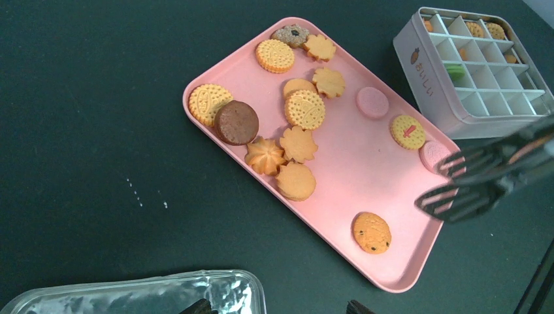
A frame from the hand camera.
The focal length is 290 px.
> If the dark brown cookie @ <237, 123> and the pale pink cookie @ <372, 101> swapped places, would the dark brown cookie @ <237, 123> end up farther right in the picture?
yes
> Which direction of camera yaw, right or left, would take the pale pink cookie @ <372, 101> farther from the middle of the image?
left
> Rotating the picture 90 degrees counterclockwise, which would sit farther left, the pale pink cookie @ <372, 101> or the orange cookie @ <320, 47>?
the orange cookie
